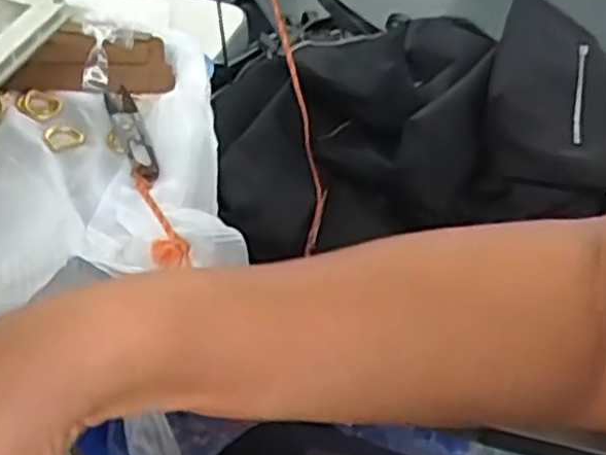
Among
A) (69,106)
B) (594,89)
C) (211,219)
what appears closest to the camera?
(211,219)

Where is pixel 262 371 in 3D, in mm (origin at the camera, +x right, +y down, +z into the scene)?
(-14, 51, 273)

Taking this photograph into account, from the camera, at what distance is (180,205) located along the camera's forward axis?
1.785 ft

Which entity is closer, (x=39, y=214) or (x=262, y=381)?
(x=262, y=381)

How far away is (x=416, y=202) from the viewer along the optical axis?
0.652 m

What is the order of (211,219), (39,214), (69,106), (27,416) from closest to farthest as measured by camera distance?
1. (27,416)
2. (39,214)
3. (211,219)
4. (69,106)

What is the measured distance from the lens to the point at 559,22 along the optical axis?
74.6cm

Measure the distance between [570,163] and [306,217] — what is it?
0.702 feet

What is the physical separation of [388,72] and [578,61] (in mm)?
217

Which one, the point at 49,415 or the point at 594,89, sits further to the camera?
the point at 594,89

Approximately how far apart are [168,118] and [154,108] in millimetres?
20

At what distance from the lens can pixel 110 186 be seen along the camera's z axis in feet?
1.812

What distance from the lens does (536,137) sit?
640 mm

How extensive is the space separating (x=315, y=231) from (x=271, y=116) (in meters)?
0.100

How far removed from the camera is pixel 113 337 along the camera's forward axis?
24.6 cm

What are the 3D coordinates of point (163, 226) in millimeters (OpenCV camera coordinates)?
(-93, 0, 516)

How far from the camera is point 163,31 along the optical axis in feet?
2.260

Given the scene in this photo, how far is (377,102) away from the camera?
0.652 m

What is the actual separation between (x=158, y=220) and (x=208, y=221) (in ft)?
0.117

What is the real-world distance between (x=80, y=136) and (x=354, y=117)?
233mm

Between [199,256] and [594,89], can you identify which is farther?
[594,89]

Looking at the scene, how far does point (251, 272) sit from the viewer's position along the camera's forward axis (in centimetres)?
28.1

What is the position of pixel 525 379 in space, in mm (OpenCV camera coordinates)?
(87, 59, 306)
